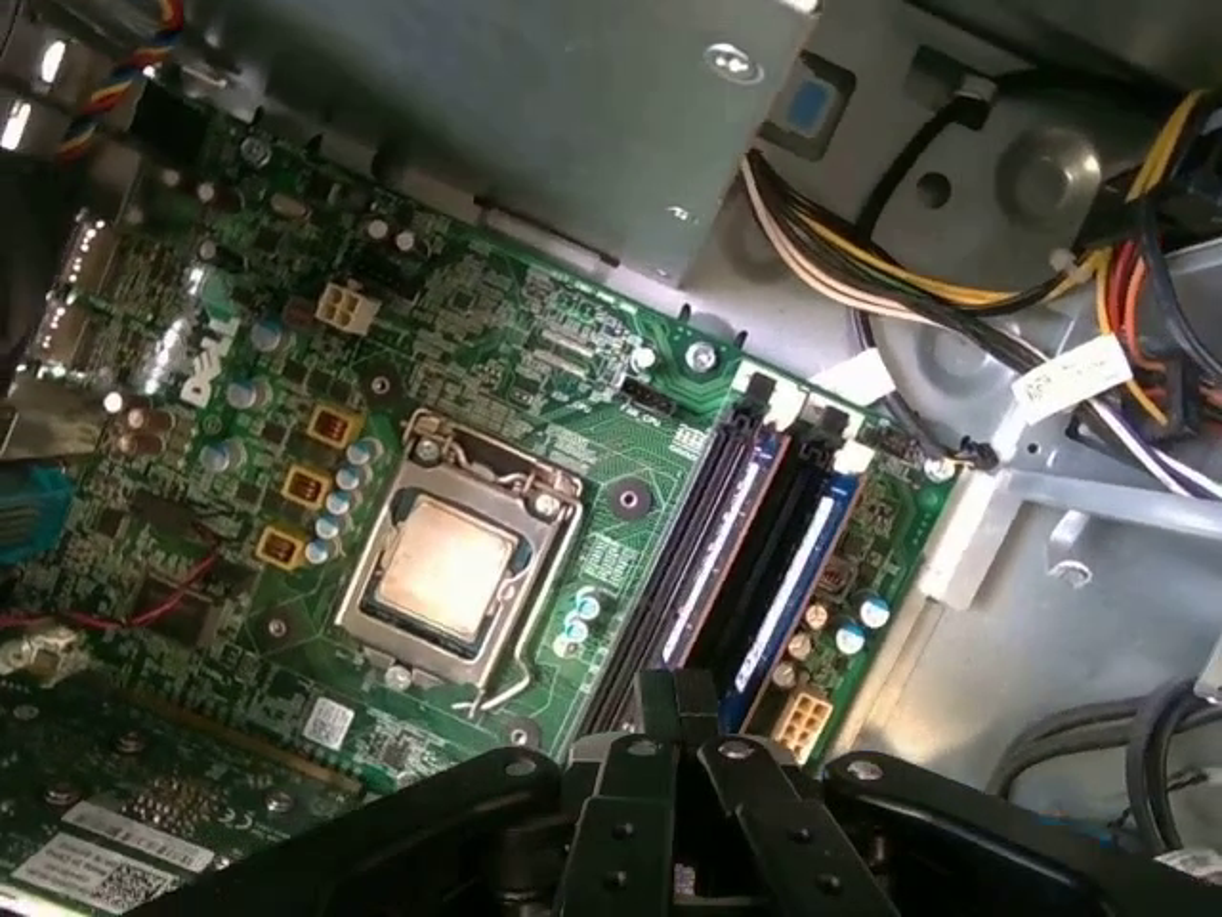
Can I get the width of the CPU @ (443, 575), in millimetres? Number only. 32
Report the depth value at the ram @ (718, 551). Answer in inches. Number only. 7.2
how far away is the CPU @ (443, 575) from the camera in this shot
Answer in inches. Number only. 8.1
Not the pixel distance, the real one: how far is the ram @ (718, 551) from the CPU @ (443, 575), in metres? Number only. 0.077
